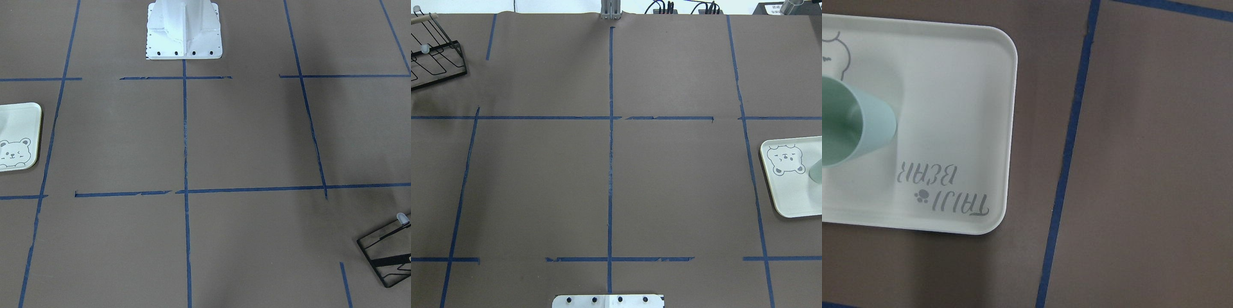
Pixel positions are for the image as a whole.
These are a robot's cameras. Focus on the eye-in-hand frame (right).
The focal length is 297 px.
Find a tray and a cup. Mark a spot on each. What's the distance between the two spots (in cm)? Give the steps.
Tray: at (950, 96), depth ≈ 32.5 cm
Cup: at (848, 125), depth ≈ 32.3 cm
Gap across the image ≈ 11.6 cm
Depth gap = 32.5 - 32.3 = 0.2 cm
Straight-line distance = √(gap across the image² + depth gap²) = √(11.6² + 0.2²) = 11.6 cm
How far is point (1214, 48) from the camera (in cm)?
32.2
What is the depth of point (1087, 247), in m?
0.339
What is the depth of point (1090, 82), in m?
0.325
